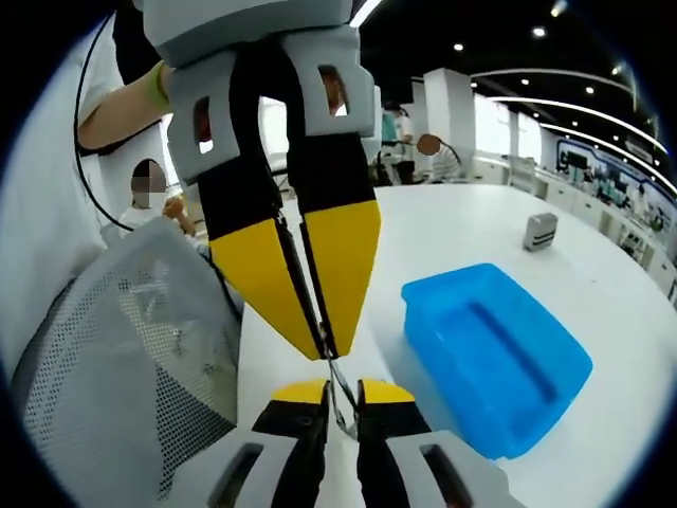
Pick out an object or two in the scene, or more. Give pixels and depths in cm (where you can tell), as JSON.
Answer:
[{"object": "thin tweezers", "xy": [335, 374]}, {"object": "blue container", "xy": [450, 285], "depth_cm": 20.3}]

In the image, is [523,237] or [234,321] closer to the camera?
[234,321]

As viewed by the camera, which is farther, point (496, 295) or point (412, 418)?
point (496, 295)

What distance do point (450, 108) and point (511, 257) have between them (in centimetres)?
391.1

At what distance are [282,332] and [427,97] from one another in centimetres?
467.0

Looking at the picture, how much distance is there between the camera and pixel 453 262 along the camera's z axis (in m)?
0.31

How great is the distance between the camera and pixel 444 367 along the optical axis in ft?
0.46

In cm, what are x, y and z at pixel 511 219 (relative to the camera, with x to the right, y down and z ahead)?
(45.2, -13.7, 45.6)

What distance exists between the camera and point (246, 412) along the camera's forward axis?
0.477ft

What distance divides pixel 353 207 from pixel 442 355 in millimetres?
135

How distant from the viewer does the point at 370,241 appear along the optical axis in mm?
57

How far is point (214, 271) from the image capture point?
0.822 feet

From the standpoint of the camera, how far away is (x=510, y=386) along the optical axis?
0.13 metres

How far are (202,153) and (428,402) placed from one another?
0.658 feet

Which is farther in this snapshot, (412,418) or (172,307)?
(172,307)

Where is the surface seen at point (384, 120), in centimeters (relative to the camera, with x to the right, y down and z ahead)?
(34.8, -121.7, 147.9)

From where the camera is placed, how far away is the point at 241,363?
0.616ft

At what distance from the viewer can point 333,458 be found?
11.5 centimetres
